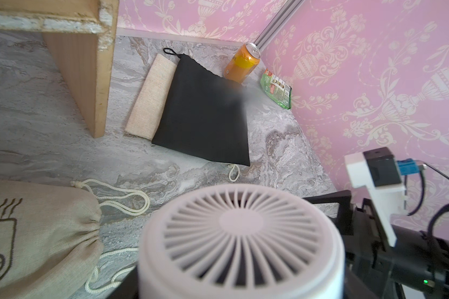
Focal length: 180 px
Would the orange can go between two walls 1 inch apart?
no
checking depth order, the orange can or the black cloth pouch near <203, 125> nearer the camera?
the black cloth pouch
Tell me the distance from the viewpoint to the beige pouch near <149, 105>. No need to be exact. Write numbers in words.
fourteen inches
